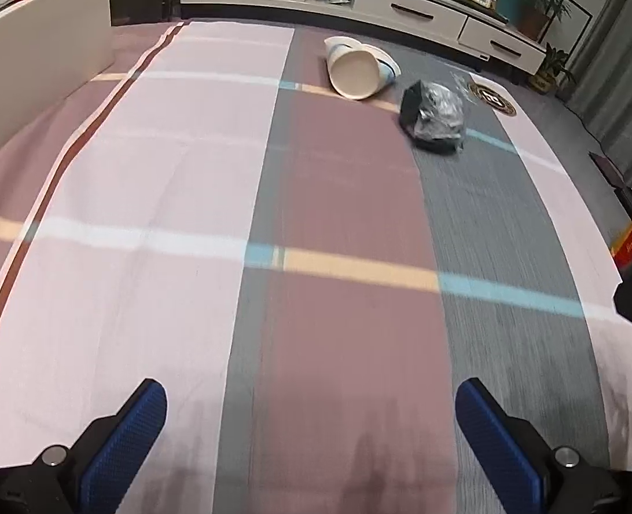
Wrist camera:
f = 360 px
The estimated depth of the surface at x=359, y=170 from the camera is 26.5 centimetres.
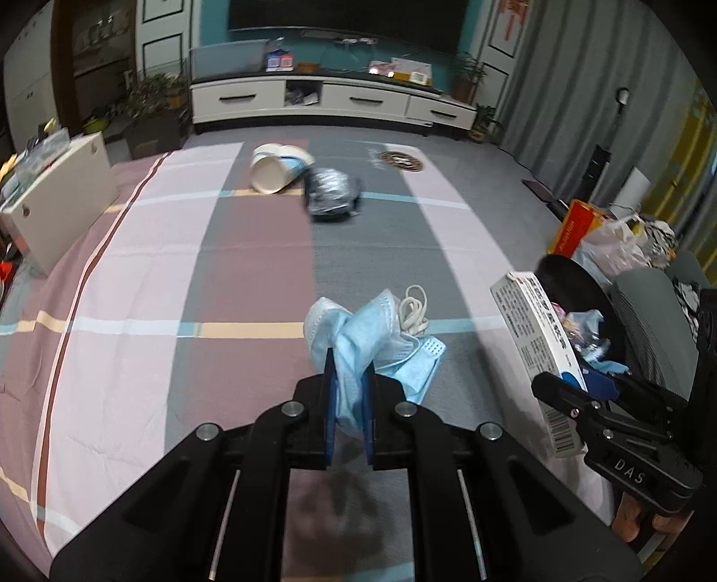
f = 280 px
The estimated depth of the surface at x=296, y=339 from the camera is 21.9 centimetres.
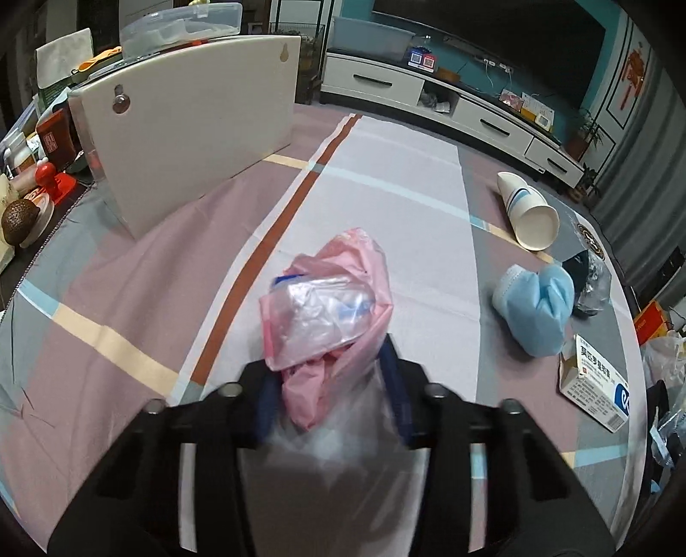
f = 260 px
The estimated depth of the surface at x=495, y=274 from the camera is 18.5 centimetres.
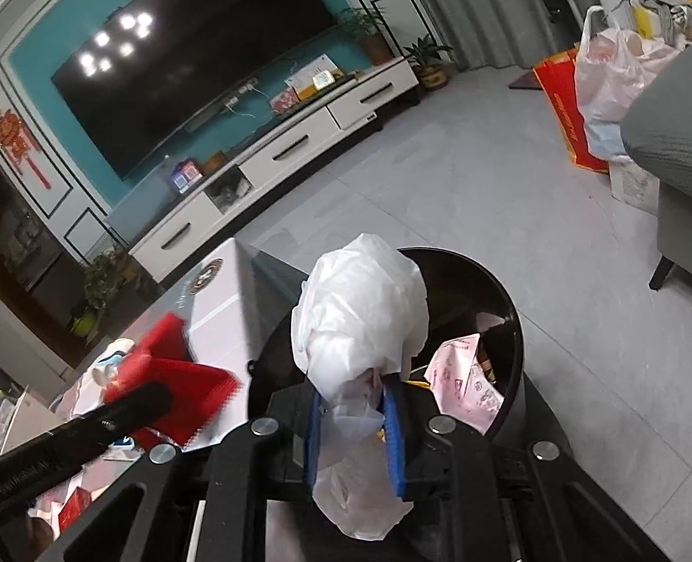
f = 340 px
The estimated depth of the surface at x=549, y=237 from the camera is 74.2 centimetres.
